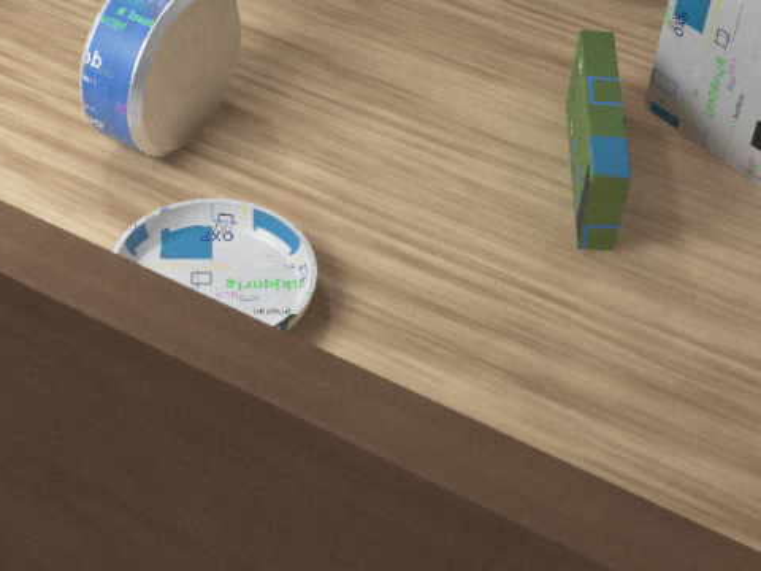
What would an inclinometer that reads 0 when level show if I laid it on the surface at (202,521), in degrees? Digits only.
90
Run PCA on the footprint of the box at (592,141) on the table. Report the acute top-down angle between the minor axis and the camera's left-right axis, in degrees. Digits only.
2
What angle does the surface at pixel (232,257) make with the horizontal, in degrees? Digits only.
0
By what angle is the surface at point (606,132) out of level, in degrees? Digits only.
0
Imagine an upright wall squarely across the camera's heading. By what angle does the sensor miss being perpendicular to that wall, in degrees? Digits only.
45
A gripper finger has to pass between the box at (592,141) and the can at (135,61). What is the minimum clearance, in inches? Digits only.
6
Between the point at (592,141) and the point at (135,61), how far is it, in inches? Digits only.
8
